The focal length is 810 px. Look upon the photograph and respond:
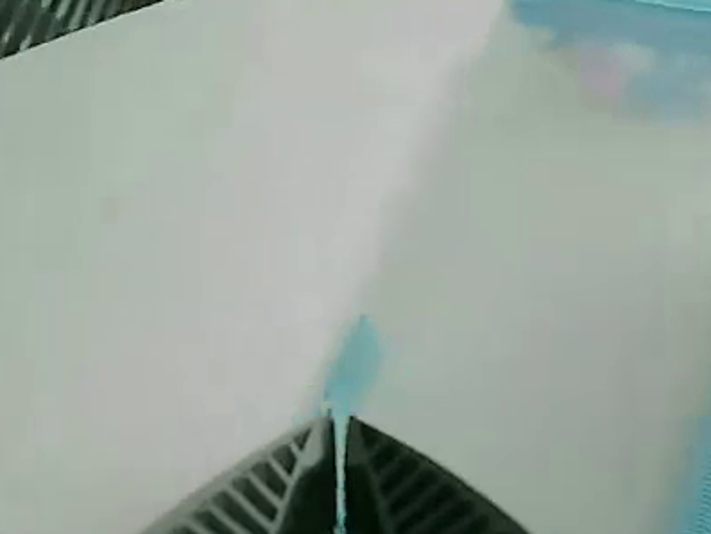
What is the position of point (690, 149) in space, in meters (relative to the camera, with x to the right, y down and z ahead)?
(0.121, -0.042, 0.289)

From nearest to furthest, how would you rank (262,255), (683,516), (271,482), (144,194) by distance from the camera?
1. (271,482)
2. (683,516)
3. (262,255)
4. (144,194)

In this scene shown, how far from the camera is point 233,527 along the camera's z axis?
100 millimetres

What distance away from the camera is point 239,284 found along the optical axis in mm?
334

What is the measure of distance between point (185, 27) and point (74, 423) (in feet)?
0.833

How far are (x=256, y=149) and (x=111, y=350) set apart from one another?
0.374 feet

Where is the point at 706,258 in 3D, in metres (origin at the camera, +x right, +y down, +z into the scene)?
(0.114, -0.003, 0.260)

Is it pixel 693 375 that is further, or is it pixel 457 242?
pixel 457 242

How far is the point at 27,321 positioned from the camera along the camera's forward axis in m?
0.371

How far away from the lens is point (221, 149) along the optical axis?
0.394m

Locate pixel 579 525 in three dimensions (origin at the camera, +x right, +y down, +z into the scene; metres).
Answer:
(0.063, 0.073, 0.227)

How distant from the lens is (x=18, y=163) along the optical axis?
0.453 meters

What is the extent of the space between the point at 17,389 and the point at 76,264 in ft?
0.212

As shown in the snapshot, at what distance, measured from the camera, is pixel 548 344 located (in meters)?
0.264

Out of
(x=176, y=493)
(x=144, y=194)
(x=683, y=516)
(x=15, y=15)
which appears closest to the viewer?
(x=683, y=516)

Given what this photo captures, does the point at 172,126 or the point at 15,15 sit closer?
the point at 172,126

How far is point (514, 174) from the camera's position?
314 millimetres

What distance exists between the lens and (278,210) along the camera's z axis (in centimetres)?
35.2

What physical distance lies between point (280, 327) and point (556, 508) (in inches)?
4.98

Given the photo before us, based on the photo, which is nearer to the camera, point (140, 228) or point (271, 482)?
point (271, 482)

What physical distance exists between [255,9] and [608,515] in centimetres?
34.3

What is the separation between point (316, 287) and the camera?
31.7 centimetres

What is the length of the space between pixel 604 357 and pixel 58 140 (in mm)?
329
